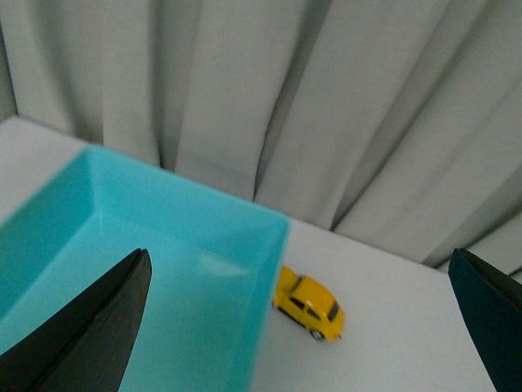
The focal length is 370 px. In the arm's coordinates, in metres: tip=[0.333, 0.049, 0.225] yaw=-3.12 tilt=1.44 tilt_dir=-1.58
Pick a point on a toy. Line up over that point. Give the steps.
Toy: pixel (308, 303)
Spot straight below the gripper: below the image
Error right in the image ≈ 0.116 m
Error up in the image ≈ 0.167 m
Image right, in the arm's axes = (cos(yaw), sin(yaw)) = (cos(-3.12), sin(-3.12)) = (-1.000, -0.022)
Image up, in the arm's axes = (-sin(yaw), cos(yaw)) = (0.022, -1.000)
Move = error right × image right + error up × image up = 0.116 × (-1.000, -0.022) + 0.167 × (0.022, -1.000) = (-0.112, -0.170) m
Target = tip + move = (0.333, 0.049) + (-0.112, -0.170) = (0.221, -0.121) m
Length of the move = √((-0.112)² + (-0.170)²) = 0.204 m
Lined up before moving (within 0.02 m)? 0.204 ≥ 0.02, so no
